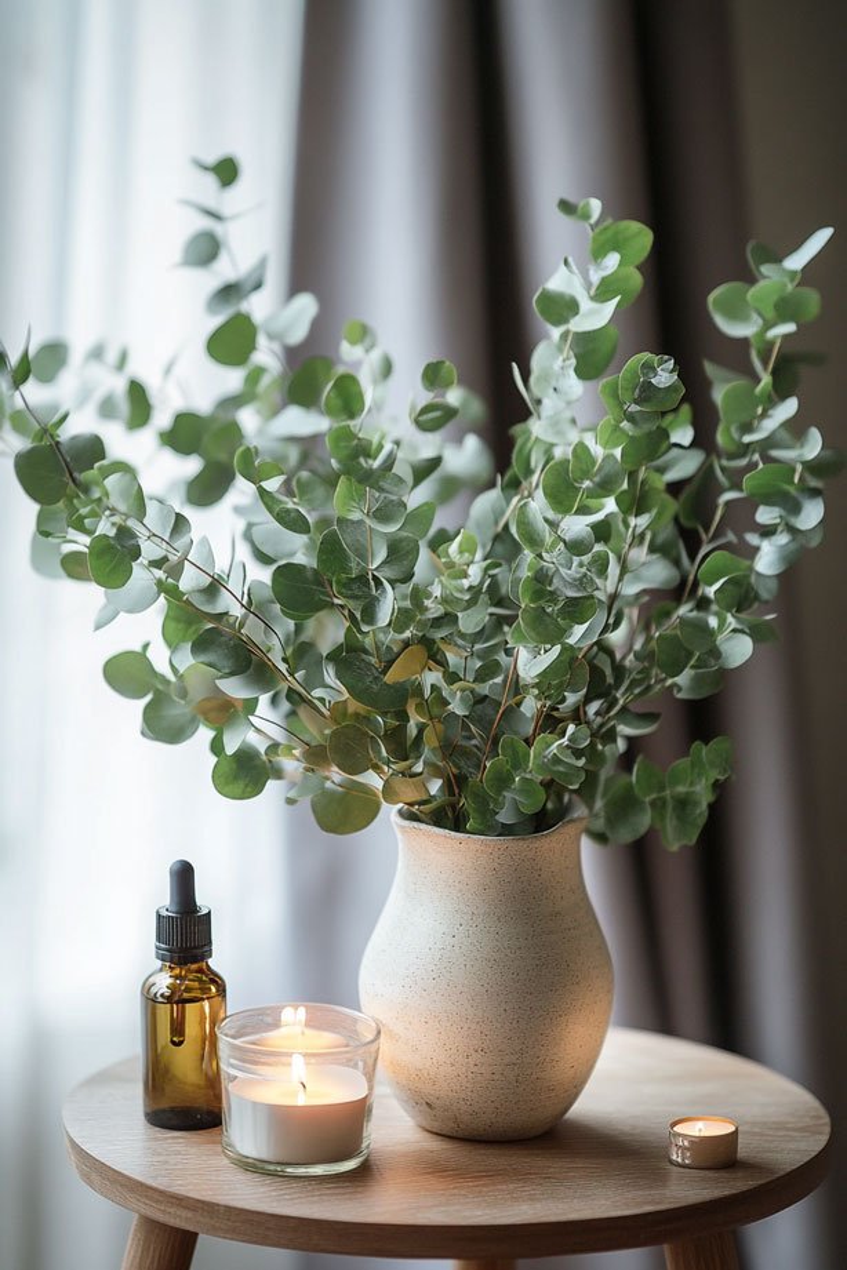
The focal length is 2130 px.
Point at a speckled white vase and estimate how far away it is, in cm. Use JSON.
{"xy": [489, 979], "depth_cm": 95.5}
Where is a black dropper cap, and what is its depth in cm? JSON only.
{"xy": [182, 921], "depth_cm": 97.5}
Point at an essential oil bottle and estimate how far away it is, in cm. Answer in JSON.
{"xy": [182, 1015], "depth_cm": 99.3}
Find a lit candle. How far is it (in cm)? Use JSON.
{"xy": [300, 1114], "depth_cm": 91.7}
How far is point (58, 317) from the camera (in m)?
1.18
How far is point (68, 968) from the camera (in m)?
1.20
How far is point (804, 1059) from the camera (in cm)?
126.2
